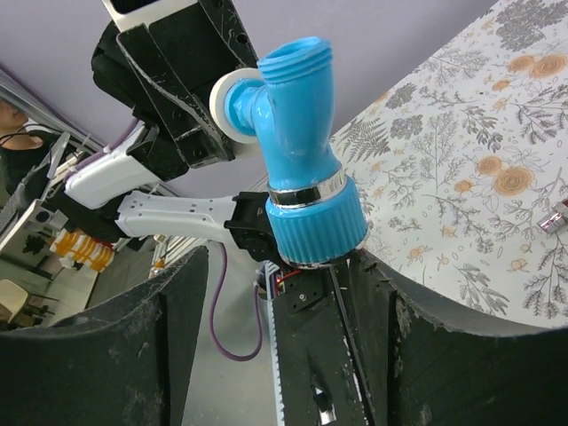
I'd like the distance from the camera to pixel (519, 157). Use inches.
16.1
Which lies at the greater depth: pixel (224, 24) or pixel (440, 253)?
pixel (440, 253)
Pick the nearer of pixel (75, 303) and pixel (218, 224).
pixel (218, 224)
What distance is pixel (374, 49) from the camera at? Use inches.
27.0
How far away from the viewer does pixel (53, 54) sit? Use inches.
24.6
need distance pixel (374, 49) to pixel (519, 157)
Use inches.
15.4
